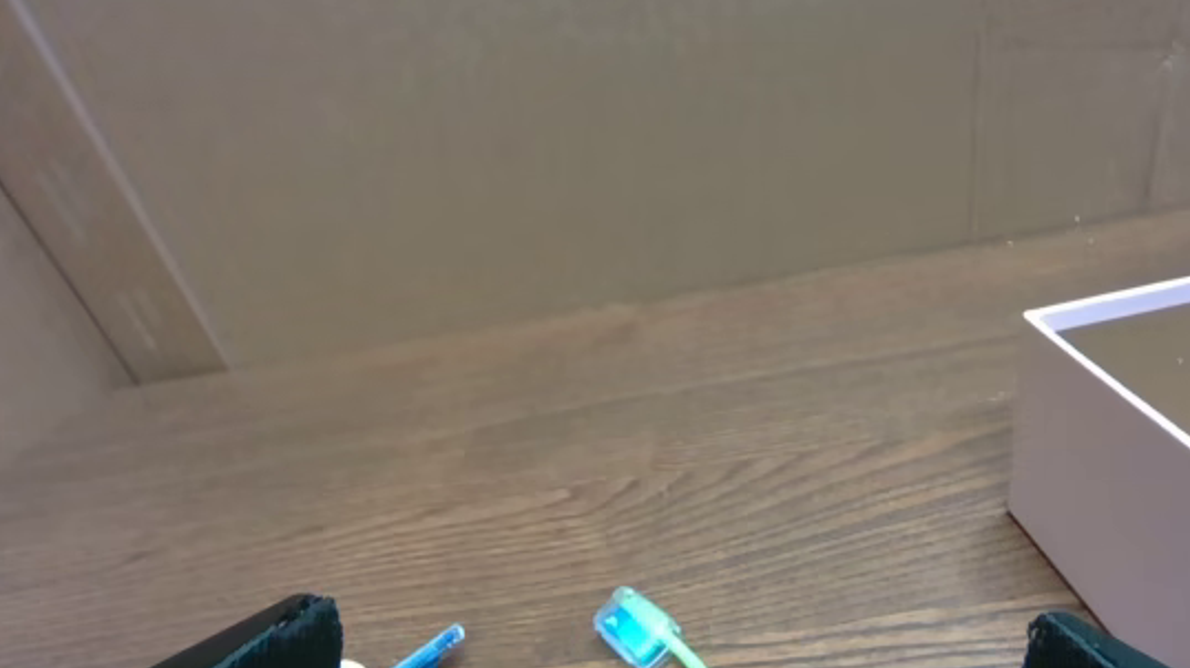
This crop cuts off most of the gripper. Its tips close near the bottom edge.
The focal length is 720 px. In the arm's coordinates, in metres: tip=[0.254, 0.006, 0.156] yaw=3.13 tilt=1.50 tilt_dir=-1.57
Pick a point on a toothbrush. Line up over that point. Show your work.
Toothbrush: pixel (640, 629)
Going straight down, the gripper lands: below the image
Gap right in the image ≈ -0.041 m
Gap up in the image ≈ 0.140 m
Image right, in the arm's axes = (cos(yaw), sin(yaw)) = (cos(3.13), sin(3.13)) = (-1.000, 0.012)
Image up, in the arm's axes = (-sin(yaw), cos(yaw)) = (-0.012, -1.000)
Move = gap right · image right + gap up · image up = -0.041 · (-1.000, 0.012) + 0.140 · (-0.012, -1.000) = (0.039, -0.140) m
New position = tip + move = (0.254, 0.006) + (0.039, -0.140) = (0.293, -0.134) m
Length of the move = √(0.039² + (-0.140)²) = 0.145 m
Lined up before the move (within 0.02 m)? 0.145 ≥ 0.02, so no
